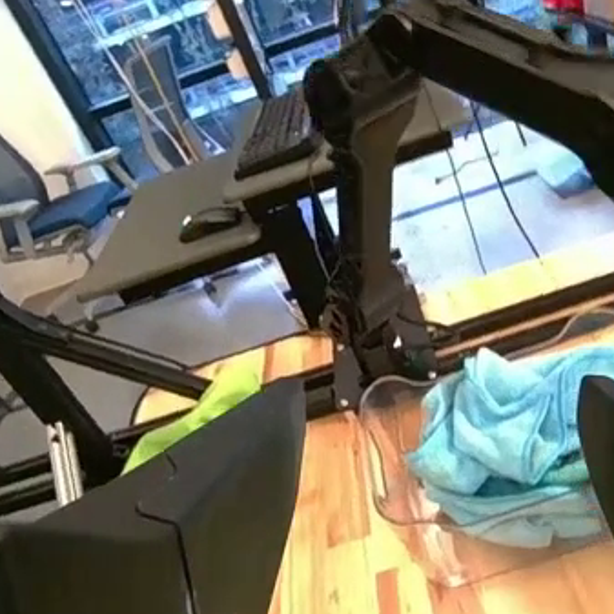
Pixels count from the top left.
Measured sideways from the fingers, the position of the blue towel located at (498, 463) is 7 cm right.
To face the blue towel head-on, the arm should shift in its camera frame down.
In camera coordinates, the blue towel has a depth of 46 cm.
